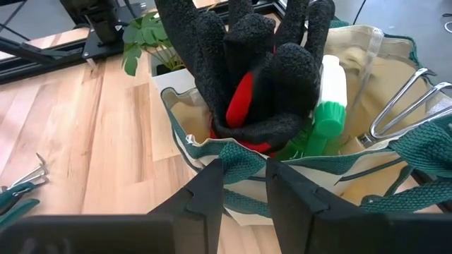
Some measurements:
- Which way should you move, and how far in each direction, so you point directly at the green spool at (324,123)?
- 1.7 inches to the right, 0.6 inches up
- Which side of the fingers is the red-and-black glove at (255,77) on, and how far over?
- 0.3 inches to the right
- What is the projected distance from the fingertips to the green spool at (324,123) along the approach direction?
- approx. 0.7 inches
- How far is the red-and-black glove at (255,77) in front of your fingers, counting only the direction they point?
- approx. 1.4 inches
